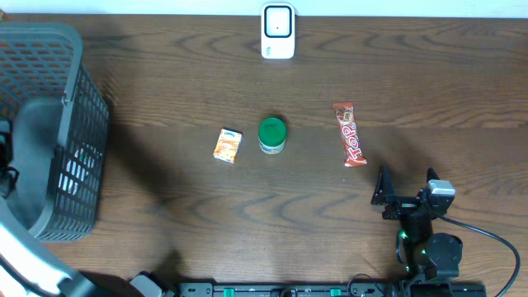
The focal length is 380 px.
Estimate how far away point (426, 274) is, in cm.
62.5
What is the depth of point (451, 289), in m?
0.639
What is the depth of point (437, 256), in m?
0.589
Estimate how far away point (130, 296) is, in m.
0.452
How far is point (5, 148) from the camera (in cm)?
60.2
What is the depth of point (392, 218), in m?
0.735
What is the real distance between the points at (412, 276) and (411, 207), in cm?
13.6
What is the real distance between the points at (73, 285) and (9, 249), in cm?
8.8
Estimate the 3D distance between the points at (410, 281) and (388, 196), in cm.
14.9
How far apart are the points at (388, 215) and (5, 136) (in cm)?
67.6
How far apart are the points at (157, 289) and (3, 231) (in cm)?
32.8
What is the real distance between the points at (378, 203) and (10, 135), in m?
0.651
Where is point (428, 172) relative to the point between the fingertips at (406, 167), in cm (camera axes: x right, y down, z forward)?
4.7, 1.0, 0.4
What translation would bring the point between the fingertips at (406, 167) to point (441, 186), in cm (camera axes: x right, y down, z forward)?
5.4, 3.5, -3.7
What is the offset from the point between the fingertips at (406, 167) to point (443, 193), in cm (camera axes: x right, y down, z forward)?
5.4, 4.6, -4.6
